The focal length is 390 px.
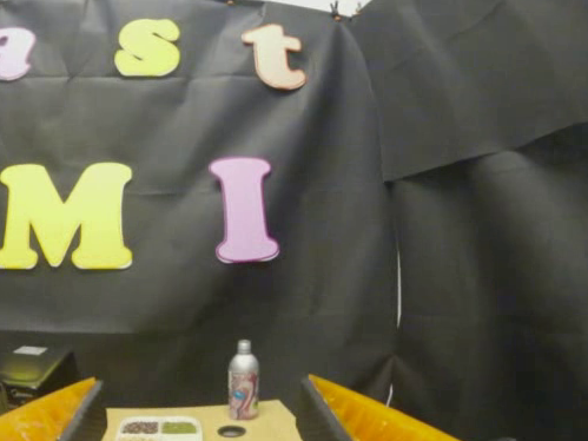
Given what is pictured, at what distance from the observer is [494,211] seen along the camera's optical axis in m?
0.766

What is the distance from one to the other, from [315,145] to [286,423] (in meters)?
0.788

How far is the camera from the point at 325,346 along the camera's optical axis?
3.077 ft

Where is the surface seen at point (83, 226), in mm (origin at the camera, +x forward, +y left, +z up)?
(785, 488, -14)

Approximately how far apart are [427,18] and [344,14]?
41.6cm

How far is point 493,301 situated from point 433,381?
0.937 feet

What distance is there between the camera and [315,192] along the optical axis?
1012 millimetres

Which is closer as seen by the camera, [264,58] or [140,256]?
[140,256]

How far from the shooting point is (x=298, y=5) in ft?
3.800

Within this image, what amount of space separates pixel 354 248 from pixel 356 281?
98 millimetres

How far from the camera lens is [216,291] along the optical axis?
0.874 m

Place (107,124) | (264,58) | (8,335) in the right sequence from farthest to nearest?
(264,58) > (107,124) > (8,335)

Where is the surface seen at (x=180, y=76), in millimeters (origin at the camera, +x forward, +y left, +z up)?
(950, 291, 461)

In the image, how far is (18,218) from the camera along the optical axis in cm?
71.7

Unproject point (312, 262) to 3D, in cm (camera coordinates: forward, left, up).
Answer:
(97.7, -5.1, -12.1)

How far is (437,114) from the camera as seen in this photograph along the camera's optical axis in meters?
0.901

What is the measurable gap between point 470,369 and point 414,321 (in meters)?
0.230

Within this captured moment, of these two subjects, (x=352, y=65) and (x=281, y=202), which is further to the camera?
(x=352, y=65)

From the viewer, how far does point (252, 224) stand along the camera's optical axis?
93.4 centimetres

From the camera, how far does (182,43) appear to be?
0.968 metres

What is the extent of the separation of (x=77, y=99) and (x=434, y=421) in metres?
1.335

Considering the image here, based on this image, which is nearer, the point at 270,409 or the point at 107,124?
the point at 270,409

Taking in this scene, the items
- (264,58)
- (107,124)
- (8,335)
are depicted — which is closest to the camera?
(8,335)
